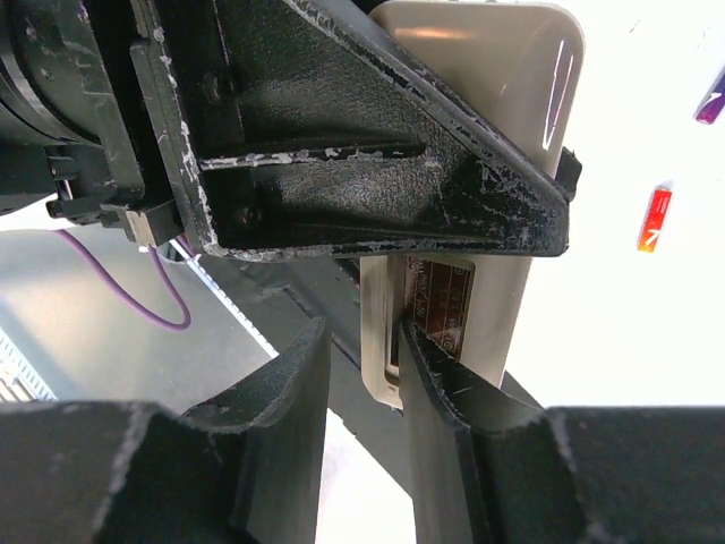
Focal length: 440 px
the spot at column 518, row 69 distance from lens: 91 millimetres.
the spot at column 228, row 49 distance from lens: 101 millimetres.
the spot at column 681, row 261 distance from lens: 307 millimetres.
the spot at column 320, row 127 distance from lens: 100 millimetres.
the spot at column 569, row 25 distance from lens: 88 millimetres.
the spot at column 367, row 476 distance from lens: 444 millimetres.
